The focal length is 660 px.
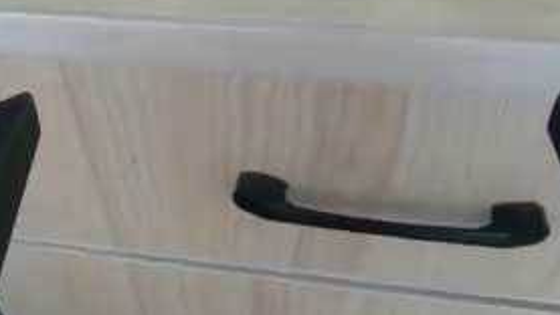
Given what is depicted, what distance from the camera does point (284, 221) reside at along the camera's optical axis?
286 mm

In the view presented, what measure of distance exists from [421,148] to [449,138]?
1.2 centimetres

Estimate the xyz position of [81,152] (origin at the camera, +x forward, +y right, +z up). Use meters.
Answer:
(0.286, -0.087, 0.002)

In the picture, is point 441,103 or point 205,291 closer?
point 441,103

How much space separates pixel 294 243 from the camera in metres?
0.323

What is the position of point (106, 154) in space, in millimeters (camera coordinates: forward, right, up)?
(286, -76, 1)

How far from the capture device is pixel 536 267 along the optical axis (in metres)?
0.323

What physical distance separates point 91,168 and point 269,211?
0.082 meters

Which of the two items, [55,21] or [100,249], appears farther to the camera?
[100,249]

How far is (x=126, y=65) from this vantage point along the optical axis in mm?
247

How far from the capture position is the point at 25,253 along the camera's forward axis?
0.351 meters

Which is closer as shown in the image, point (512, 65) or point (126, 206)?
point (512, 65)

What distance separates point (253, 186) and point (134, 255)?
95 millimetres

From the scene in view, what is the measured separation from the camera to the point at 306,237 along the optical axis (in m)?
0.318

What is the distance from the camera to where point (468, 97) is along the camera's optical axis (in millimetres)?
249

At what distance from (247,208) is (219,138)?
0.113 ft

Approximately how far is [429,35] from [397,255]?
128mm

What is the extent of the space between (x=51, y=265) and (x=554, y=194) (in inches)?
10.01

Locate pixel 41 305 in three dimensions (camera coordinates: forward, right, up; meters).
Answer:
(0.390, -0.142, -0.089)

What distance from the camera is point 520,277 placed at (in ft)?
1.089

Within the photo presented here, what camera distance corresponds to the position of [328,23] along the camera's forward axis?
237mm
